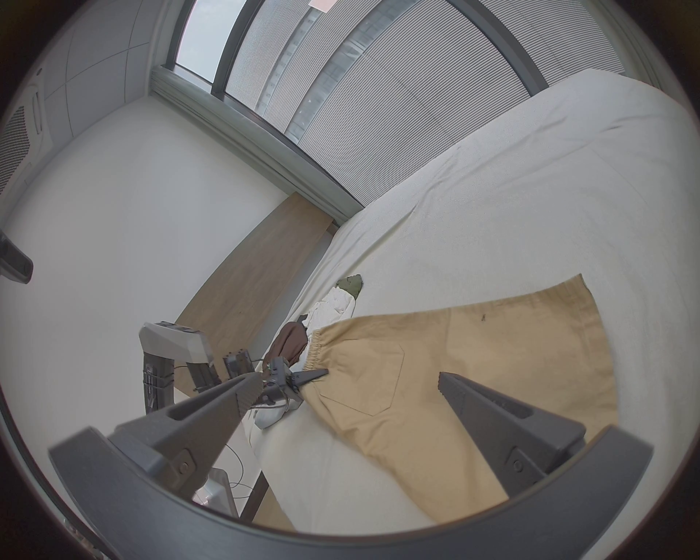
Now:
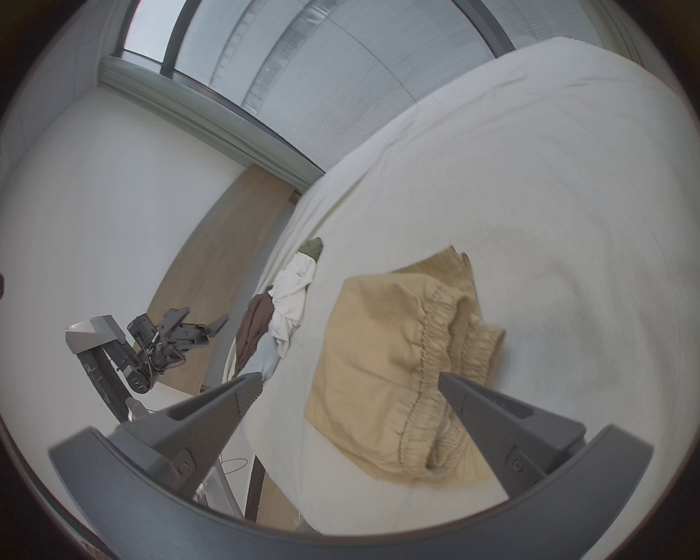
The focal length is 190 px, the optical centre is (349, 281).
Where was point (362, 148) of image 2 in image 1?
[403, 187]
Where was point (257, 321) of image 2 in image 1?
[288, 349]
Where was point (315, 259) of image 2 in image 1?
[354, 297]
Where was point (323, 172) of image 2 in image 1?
[362, 206]
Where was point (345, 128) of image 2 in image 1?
[386, 165]
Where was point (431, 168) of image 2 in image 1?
[478, 217]
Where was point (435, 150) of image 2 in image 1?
[481, 198]
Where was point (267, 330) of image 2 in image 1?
[298, 361]
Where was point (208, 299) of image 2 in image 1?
[239, 317]
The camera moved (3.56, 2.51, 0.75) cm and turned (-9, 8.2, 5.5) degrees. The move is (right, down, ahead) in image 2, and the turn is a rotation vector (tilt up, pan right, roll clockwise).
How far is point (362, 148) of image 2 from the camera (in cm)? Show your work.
In image 1: (403, 187)
Lens distortion: too large to triangulate
Depth ≈ 86.0 cm
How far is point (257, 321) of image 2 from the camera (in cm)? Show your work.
In image 1: (288, 349)
Lens distortion: too large to triangulate
Depth ≈ 58.6 cm
